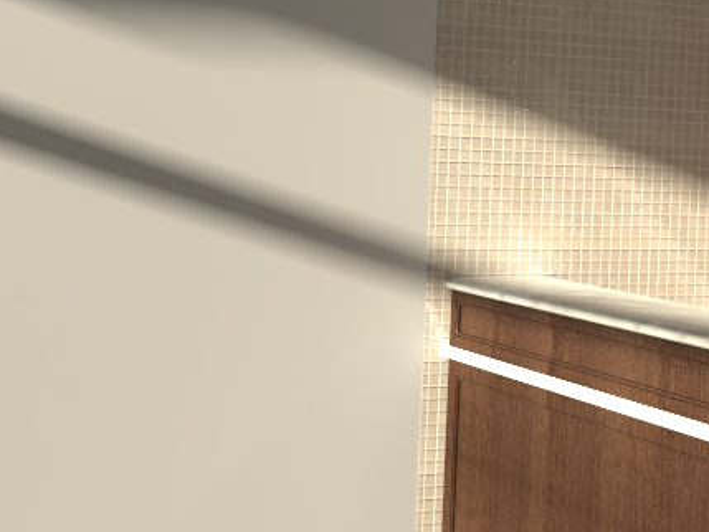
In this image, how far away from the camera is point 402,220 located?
3.85 m

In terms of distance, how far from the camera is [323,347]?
3782 millimetres

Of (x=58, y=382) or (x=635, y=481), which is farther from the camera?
(x=58, y=382)

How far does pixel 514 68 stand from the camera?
156 inches

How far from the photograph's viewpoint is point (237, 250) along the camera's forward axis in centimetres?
365

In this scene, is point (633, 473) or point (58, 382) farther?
point (58, 382)

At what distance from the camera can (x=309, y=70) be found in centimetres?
369

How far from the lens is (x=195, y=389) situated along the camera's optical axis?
3638 mm

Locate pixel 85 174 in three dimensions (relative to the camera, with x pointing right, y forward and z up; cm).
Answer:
(-64, 345, 22)

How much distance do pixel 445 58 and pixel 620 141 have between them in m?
0.61

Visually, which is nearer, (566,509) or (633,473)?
(633,473)

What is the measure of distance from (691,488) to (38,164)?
1.62 m

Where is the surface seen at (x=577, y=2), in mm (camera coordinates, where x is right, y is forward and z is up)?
(616, 4021, 729)

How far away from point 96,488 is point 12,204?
72 centimetres

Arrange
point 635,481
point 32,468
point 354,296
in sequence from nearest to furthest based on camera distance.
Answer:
point 635,481 < point 32,468 < point 354,296

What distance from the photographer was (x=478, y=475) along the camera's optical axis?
384 centimetres

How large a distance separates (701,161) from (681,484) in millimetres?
1407

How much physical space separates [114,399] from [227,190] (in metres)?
0.58

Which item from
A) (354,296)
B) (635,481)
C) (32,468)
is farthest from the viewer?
(354,296)

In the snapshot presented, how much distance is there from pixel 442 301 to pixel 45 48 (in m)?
1.26

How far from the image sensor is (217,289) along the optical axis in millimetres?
3635

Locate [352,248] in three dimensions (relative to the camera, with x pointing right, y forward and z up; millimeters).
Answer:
(-5, 3791, 47)

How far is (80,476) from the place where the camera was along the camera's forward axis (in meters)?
3.53
